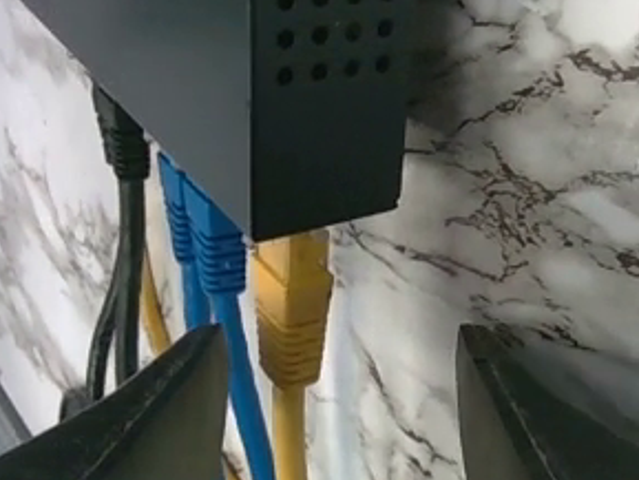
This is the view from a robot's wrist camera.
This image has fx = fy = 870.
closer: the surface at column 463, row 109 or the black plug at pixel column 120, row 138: the surface at column 463, row 109
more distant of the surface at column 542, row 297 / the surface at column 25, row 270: the surface at column 25, row 270
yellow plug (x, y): column 292, row 297
